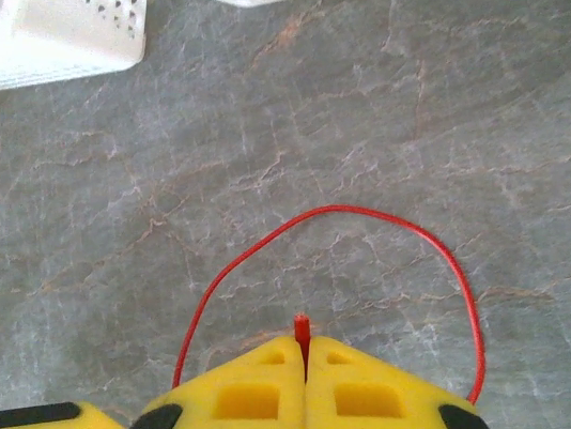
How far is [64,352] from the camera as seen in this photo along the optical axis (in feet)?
1.071

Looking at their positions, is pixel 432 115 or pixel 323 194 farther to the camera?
pixel 323 194

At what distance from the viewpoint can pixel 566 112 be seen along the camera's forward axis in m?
0.170

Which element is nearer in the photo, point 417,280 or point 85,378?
point 417,280

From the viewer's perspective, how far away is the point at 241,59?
0.843 feet

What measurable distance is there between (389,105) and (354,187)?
0.150 feet

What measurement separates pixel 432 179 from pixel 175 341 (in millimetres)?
187

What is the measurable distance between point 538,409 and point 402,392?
0.146 m

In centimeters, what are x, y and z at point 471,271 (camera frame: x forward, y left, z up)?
(18.7, -8.5, -2.6)

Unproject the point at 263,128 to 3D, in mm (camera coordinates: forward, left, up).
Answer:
(247, 13, 51)

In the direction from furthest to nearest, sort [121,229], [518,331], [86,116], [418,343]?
[86,116] → [121,229] → [418,343] → [518,331]

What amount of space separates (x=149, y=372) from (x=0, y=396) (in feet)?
0.575

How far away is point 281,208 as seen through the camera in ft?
0.781

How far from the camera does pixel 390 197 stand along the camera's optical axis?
207 millimetres

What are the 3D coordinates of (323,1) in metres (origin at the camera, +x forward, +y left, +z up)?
(0.230, -0.021, 0.120)

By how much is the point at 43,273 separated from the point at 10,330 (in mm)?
64

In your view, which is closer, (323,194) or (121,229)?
(323,194)

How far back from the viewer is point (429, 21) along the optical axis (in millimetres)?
201

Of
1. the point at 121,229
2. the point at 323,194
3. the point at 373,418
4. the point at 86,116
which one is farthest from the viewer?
the point at 86,116

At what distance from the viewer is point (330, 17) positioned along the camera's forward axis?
0.228 metres

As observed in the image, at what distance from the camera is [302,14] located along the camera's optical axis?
9.32 inches

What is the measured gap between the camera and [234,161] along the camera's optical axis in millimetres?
256

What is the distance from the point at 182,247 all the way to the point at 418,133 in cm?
16.2
